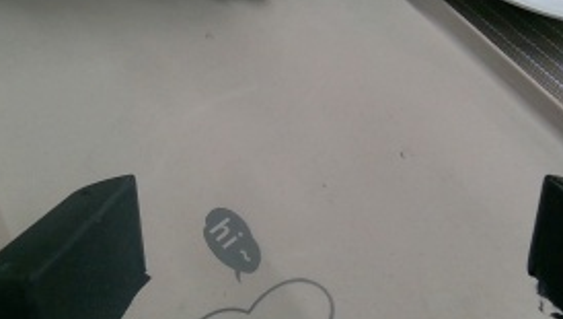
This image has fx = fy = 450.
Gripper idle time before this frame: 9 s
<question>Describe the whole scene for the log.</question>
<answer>The camera looks at a pale beige-grey surface with a dark speech bubble reading "hi ~" and a curved outline printed below it. Dark gripper fingers show at the lower left and right edges. A dark, grid-textured area and part of something white are in the top right corner.</answer>
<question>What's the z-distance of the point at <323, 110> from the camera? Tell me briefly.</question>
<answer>I'd say 228 millimeters.</answer>
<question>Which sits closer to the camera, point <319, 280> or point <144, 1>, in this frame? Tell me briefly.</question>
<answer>It's point <319, 280>.</answer>
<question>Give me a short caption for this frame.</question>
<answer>Wrist view of a pale printed surface</answer>
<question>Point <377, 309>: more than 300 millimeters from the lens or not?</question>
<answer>Nope</answer>
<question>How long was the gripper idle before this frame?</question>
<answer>9 s</answer>
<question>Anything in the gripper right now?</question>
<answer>No, nothing visible between the fingers</answer>
